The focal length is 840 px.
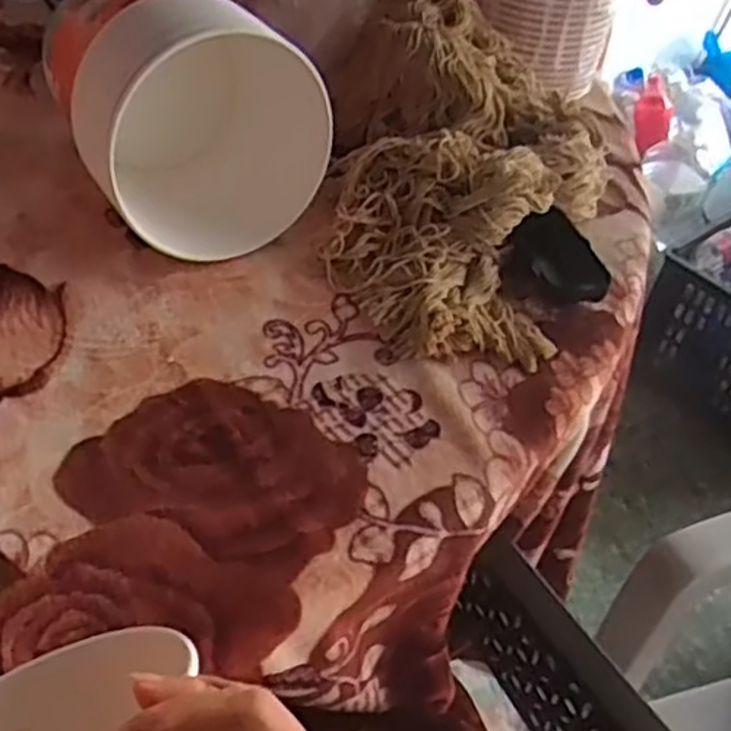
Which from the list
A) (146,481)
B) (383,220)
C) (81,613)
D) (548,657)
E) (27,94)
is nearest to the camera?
(81,613)

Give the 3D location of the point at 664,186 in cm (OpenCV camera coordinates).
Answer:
(68.9, -41.3, 195.9)

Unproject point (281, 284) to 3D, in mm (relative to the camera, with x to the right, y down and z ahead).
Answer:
(-61, -59, 614)

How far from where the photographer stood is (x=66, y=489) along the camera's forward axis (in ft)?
1.532

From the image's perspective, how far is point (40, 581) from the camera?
424mm

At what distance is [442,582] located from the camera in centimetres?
50.3

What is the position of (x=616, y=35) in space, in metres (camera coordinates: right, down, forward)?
(0.762, -1.002, 2.587)

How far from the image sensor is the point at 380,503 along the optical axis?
0.482 meters

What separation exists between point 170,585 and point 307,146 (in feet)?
1.092

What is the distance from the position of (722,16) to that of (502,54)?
78.18 inches

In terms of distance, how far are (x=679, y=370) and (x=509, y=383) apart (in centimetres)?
117.9

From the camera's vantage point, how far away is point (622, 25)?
256.9 centimetres

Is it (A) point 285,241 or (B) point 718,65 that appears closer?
(A) point 285,241

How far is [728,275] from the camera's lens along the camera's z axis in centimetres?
160.4

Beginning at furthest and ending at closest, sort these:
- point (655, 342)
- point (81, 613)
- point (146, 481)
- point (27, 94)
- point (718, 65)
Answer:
point (718, 65), point (655, 342), point (27, 94), point (146, 481), point (81, 613)

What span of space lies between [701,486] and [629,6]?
1.597 m

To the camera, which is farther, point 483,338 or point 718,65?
point 718,65

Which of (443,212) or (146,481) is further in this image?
(443,212)

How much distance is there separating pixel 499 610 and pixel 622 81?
71.45 inches

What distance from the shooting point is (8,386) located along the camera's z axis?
0.515 metres

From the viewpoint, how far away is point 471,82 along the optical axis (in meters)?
0.692

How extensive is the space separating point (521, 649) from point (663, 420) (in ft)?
3.726

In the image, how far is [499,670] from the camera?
0.592 metres
